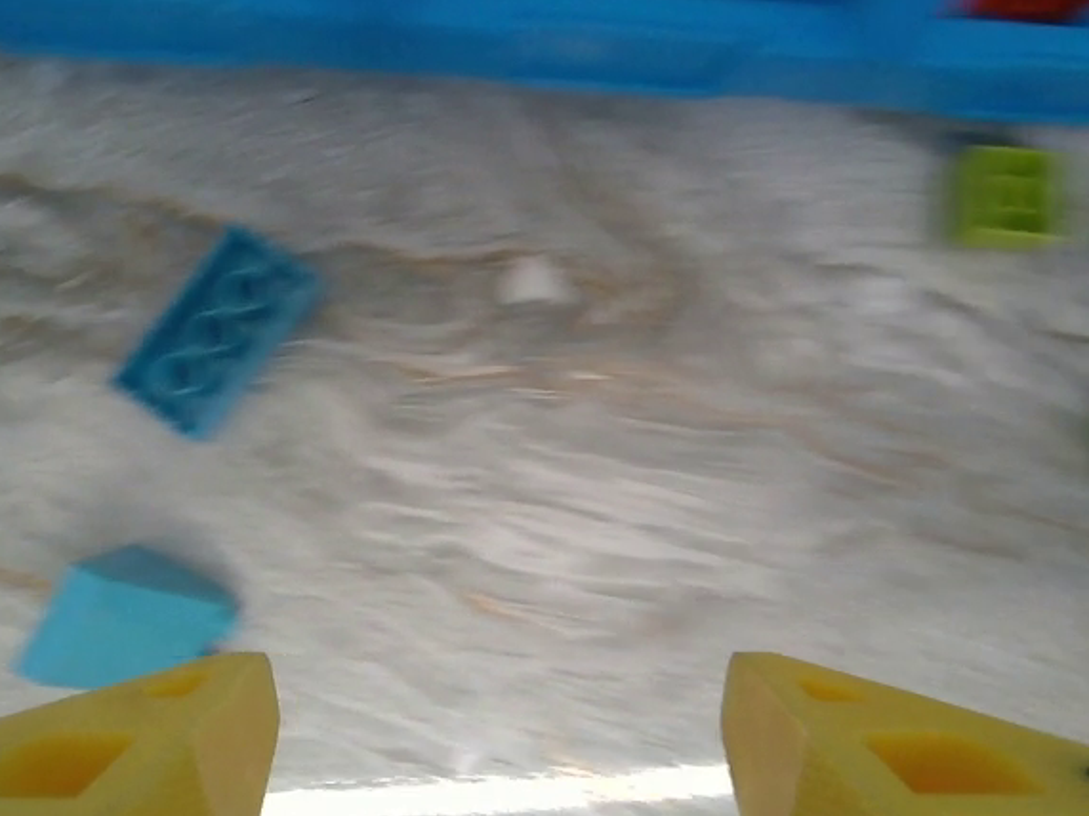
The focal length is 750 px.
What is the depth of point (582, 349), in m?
0.26
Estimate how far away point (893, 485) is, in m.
0.27
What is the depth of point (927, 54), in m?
0.23
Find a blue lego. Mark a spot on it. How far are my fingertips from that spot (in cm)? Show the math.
Where the fingertips would meet: pixel (498, 694), depth ≈ 9.3 cm
Blue lego: pixel (193, 368), depth ≈ 22.8 cm
Ahead = object depth − fingertip depth = 22.8 − 9.3 = 13.5 cm
Right of the fingertips ≈ -9.1 cm
Down from the fingertips ≈ -4.8 cm
Distance = √(ahead² + right² + down²) = √(13.5² + (-9.1)² + (-4.8)²) = 17.0 cm
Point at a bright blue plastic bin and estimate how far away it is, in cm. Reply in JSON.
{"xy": [845, 29], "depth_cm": 22.0}
